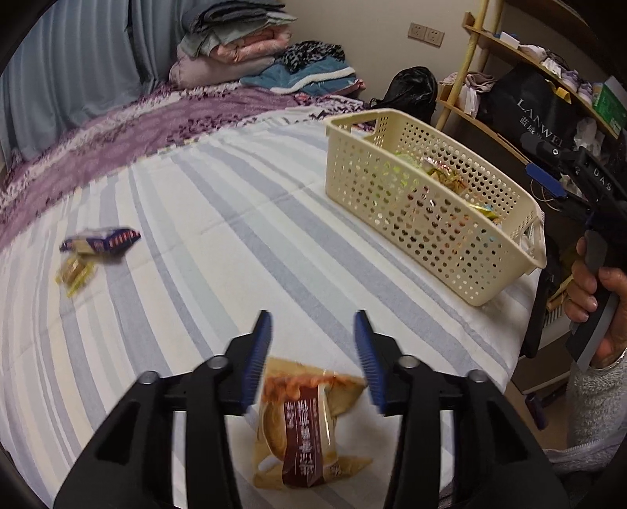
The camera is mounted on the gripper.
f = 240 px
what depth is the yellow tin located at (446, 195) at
The camera can't see the yellow tin from here.
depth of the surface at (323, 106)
84.0 centimetres.
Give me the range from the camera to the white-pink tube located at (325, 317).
I don't see the white-pink tube anywhere in the frame.
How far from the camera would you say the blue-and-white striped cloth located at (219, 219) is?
The depth is 27.3 centimetres.
